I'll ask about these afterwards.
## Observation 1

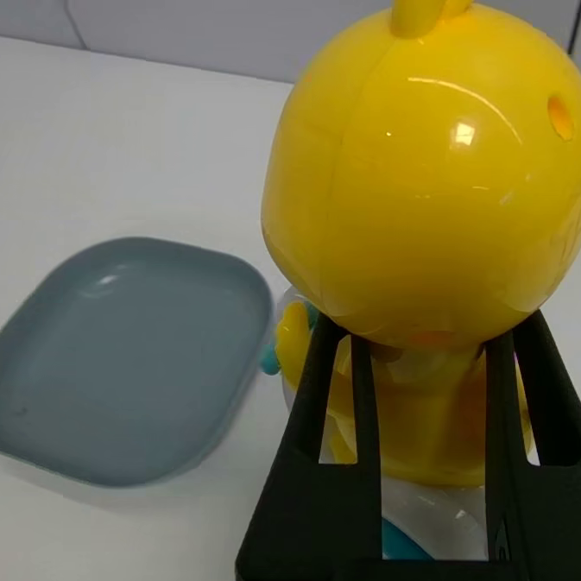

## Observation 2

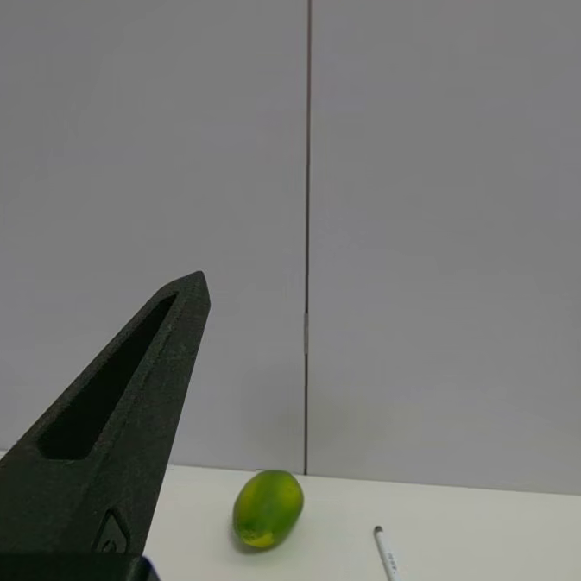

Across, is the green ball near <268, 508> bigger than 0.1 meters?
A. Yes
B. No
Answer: B
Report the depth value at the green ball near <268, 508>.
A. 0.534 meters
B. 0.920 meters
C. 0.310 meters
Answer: A
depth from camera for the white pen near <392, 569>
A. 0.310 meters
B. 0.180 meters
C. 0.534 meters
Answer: C
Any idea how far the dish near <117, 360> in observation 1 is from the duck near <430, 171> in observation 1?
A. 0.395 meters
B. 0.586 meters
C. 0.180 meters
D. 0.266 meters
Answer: D
